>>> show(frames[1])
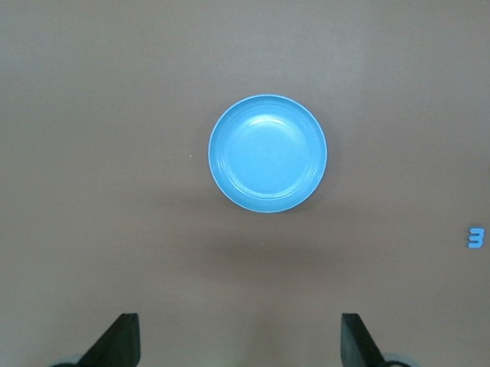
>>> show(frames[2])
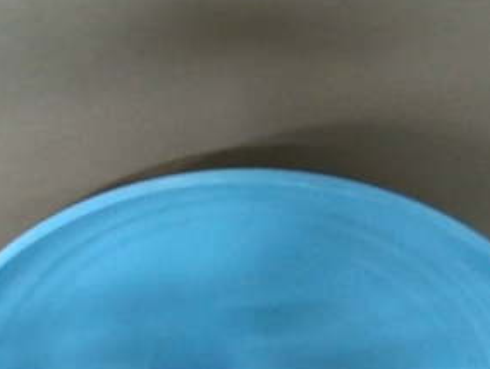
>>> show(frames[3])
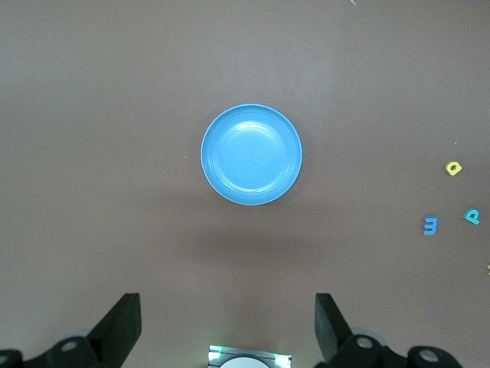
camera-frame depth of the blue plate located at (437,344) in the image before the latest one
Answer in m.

0.19 m from the camera.

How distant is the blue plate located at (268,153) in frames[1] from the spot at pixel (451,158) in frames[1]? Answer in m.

approx 0.31 m

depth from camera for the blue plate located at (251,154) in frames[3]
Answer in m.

About 0.59 m from the camera.

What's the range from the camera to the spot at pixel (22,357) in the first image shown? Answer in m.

Its depth is about 0.72 m.

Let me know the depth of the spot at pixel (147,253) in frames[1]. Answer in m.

0.65 m.

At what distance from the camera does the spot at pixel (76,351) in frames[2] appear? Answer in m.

I'd say 0.19 m.

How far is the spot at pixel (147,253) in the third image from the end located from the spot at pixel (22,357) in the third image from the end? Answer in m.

I'd say 0.37 m.

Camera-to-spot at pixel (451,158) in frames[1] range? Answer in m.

Approximately 0.57 m.

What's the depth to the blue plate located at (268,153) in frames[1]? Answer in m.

It's 0.59 m away.

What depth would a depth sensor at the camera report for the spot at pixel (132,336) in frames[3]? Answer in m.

Approximately 0.14 m.

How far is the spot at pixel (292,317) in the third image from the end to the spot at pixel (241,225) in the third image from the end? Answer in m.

0.21 m or so.

